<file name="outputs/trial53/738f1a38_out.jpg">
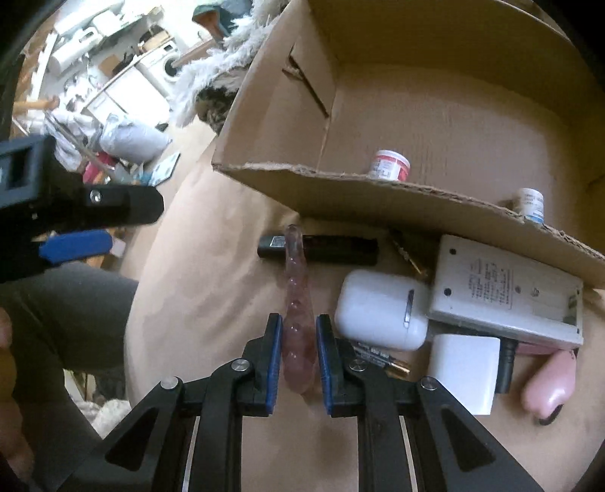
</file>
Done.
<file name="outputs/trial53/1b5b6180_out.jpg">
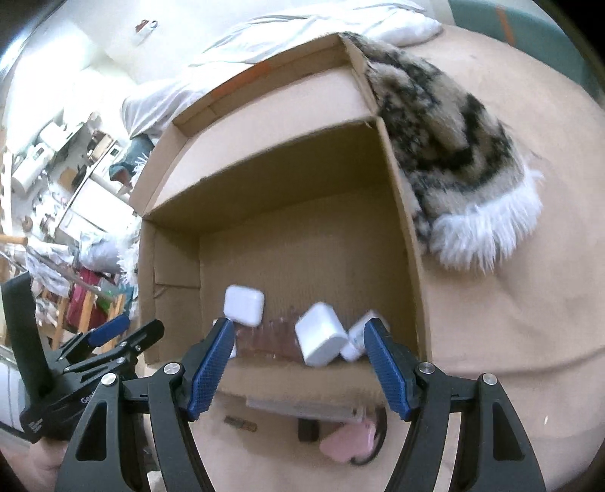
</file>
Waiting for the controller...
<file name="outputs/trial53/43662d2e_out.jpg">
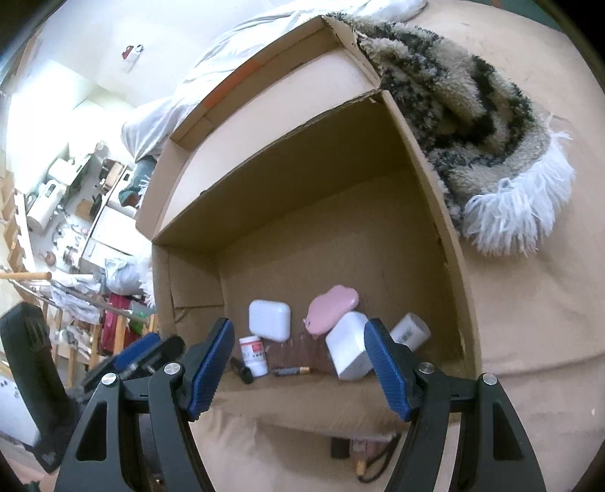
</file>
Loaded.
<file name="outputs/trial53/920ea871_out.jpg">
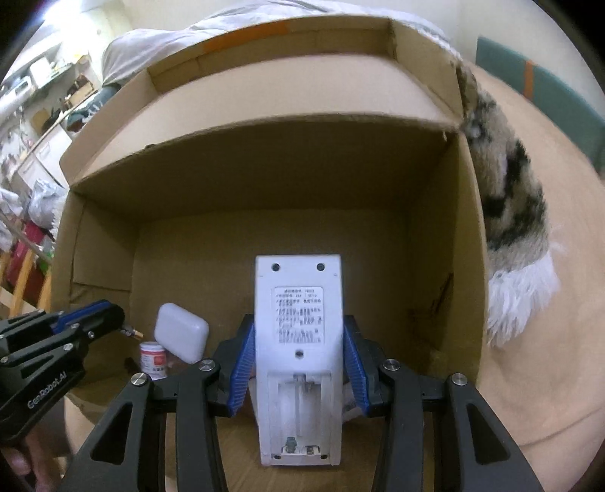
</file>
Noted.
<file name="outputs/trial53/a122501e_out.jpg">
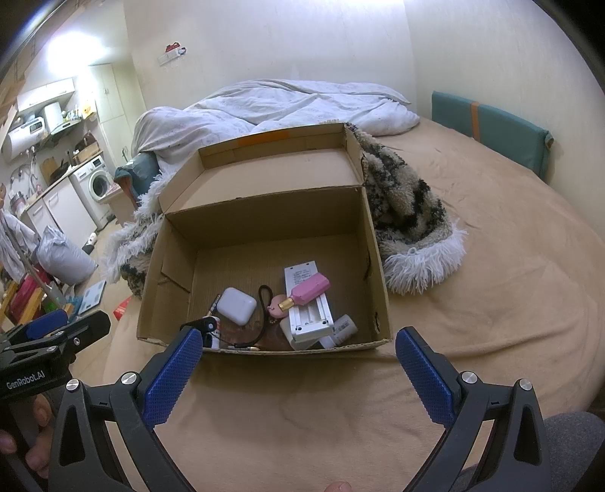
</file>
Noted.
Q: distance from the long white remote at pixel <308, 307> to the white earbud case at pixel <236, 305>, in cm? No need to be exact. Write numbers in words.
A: eleven centimetres
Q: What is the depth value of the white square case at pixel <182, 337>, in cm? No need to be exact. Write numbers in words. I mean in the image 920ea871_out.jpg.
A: seventeen centimetres
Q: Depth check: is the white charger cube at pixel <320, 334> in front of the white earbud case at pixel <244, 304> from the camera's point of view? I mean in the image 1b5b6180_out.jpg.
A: yes
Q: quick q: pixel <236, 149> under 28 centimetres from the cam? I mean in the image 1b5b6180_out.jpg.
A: yes
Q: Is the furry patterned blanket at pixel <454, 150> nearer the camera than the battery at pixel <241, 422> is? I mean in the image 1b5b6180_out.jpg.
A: yes
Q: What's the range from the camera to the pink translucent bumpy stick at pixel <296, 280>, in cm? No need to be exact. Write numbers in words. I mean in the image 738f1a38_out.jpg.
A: thirteen centimetres
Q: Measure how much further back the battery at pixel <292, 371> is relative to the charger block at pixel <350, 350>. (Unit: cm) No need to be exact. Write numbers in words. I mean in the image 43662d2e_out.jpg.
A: six centimetres
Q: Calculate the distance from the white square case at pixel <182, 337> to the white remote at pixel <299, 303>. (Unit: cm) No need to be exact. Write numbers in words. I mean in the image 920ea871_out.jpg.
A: twelve centimetres
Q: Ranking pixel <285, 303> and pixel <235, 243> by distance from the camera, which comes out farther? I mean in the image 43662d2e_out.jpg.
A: pixel <235, 243>
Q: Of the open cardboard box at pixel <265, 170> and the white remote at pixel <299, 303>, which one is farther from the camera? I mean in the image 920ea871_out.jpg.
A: the open cardboard box
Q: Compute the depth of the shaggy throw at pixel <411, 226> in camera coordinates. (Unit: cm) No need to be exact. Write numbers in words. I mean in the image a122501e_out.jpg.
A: thirty-four centimetres
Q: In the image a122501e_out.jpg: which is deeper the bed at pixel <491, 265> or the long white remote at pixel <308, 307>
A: the bed
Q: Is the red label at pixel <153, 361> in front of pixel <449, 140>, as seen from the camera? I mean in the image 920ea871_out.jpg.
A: no
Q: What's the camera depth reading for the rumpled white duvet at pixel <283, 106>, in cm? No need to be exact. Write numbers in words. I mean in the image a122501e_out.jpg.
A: one hundred five centimetres
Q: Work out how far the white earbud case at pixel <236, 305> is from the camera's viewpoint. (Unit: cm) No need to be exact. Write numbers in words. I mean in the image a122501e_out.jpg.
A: thirty-one centimetres
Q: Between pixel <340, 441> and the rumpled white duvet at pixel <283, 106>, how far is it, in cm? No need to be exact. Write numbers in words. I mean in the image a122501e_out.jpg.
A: one hundred thirty-five centimetres
